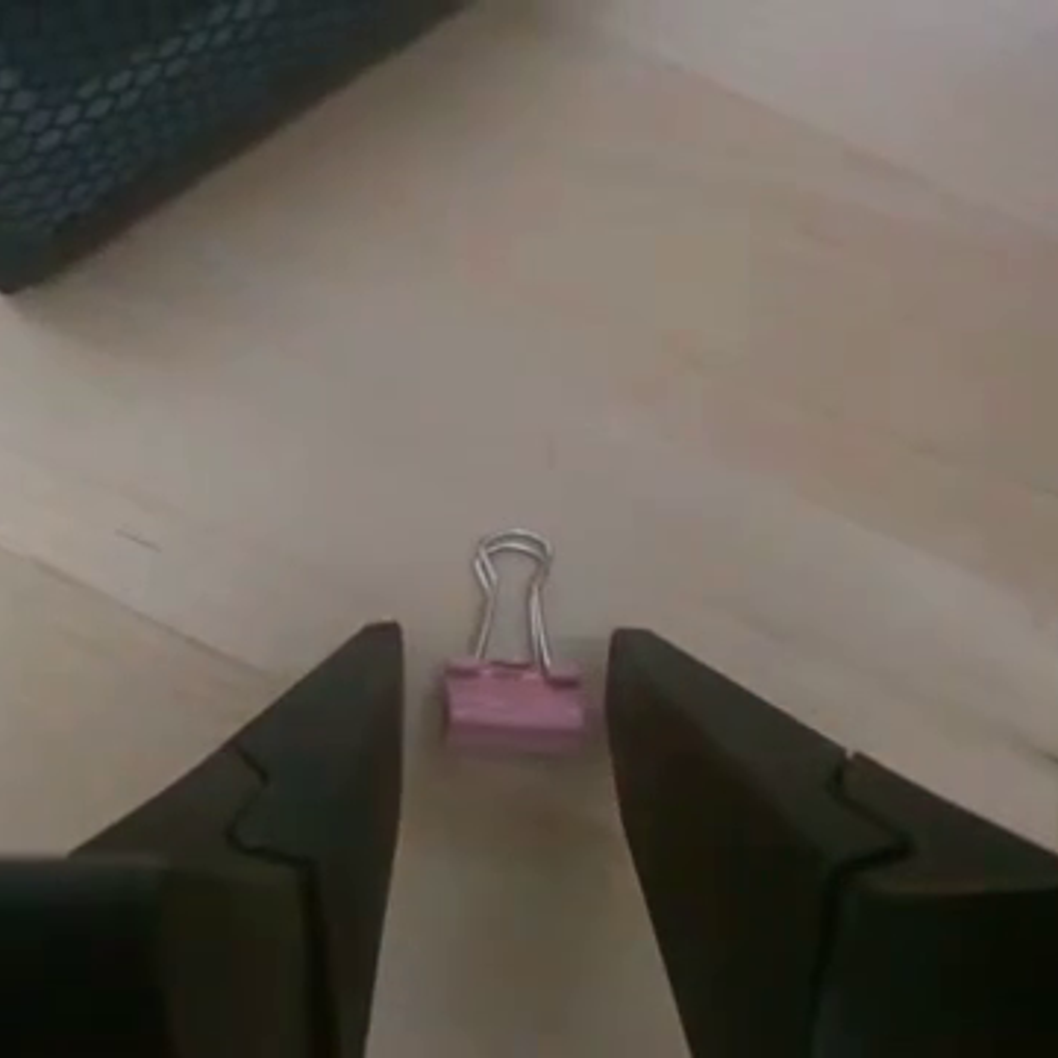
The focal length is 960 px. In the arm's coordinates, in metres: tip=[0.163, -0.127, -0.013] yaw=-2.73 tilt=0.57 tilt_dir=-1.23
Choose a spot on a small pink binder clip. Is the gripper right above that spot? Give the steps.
Small pink binder clip: pixel (515, 700)
Spot straight below the gripper: (509, 687)
Offset right in the picture ~ 0.001 m
Offset up in the picture ~ -0.001 m
Picture right, in the arm's axes = (cos(yaw), sin(yaw)) = (cos(-2.73), sin(-2.73)) = (-0.916, -0.400)
Picture up, in the arm's axes = (-sin(yaw), cos(yaw)) = (0.400, -0.916)
Move = offset right * picture right + offset up * picture up = 0.001 * (-0.916, -0.400) + (-0.001) * (0.400, -0.916) = (-0.001, 0.001) m
New position = tip + move = (0.163, -0.127) + (-0.001, 0.001) = (0.162, -0.126) m
Length of the move = sqrt((-0.001)**2 + 0.001**2) = 0.001 m
Lined up (within 0.02 m)? 0.001 < 0.02, so yes
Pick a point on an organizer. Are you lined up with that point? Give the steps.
Organizer: pixel (95, 107)
Spot straight below the gripper: (509, 687)
Offset right in the picture ~ -0.047 m
Offset up in the picture ~ 0.062 m
Picture right, in the arm's axes = (cos(yaw), sin(yaw)) = (cos(-2.73), sin(-2.73)) = (-0.916, -0.400)
Picture up, in the arm's axes = (-sin(yaw), cos(yaw)) = (0.400, -0.916)
Move = offset right * picture right + offset up * picture up = -0.047 * (-0.916, -0.400) + 0.062 * (0.400, -0.916) = (0.068, -0.038) m
New position = tip + move = (0.163, -0.127) + (0.068, -0.038) = (0.231, -0.165) m
Length of the move = sqrt(0.068**2 + (-0.038)**2) = 0.078 m
Lined up (within 0.02 m)? 0.078 >= 0.02, so no
